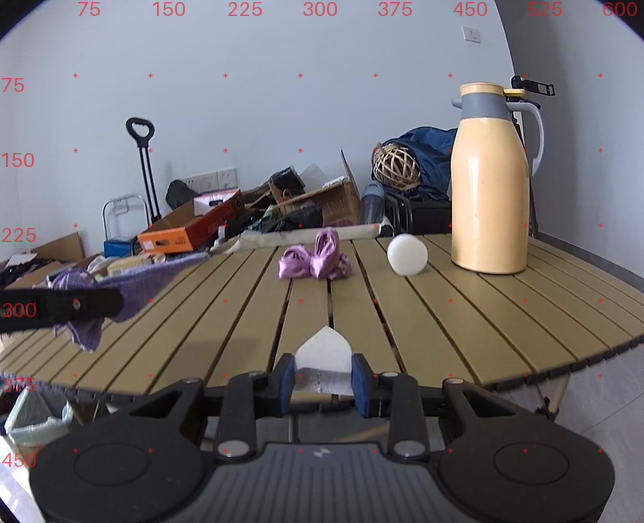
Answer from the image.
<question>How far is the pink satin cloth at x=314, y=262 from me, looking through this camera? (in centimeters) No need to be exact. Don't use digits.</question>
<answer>forty-six centimetres</answer>
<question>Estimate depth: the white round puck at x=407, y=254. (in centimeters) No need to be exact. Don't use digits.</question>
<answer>forty-four centimetres</answer>
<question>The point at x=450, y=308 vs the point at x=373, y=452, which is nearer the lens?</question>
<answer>the point at x=373, y=452</answer>
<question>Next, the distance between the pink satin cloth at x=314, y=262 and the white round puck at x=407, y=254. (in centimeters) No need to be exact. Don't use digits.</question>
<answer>fourteen centimetres</answer>
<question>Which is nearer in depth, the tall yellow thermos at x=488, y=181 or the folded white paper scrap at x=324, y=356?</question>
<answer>the folded white paper scrap</answer>
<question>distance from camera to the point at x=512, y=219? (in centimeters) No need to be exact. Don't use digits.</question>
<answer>thirty-nine centimetres</answer>
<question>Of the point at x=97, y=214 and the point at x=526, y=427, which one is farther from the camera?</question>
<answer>the point at x=97, y=214</answer>
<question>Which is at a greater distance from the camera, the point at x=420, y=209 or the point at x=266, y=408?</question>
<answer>the point at x=420, y=209</answer>
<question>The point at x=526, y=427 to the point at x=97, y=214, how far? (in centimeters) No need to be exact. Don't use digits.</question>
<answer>one hundred seventy-six centimetres</answer>
